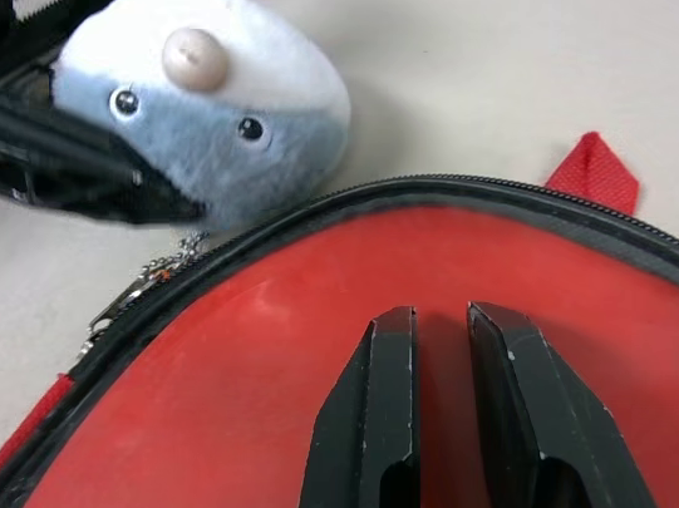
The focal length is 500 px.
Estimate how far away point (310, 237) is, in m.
0.13
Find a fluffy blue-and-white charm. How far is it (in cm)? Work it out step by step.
Location: (205, 80)
Edge pixels: (150, 165), (274, 14)
Size in pixels = sqrt((274 - 150)^2 + (165 - 14)^2) = 195 px
Real size: about 5.0 cm
Distance = focal length * real size / size in pixels = 500 * 5.0 / 195 = 12.8 cm
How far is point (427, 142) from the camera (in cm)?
17.0
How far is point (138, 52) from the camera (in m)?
0.12
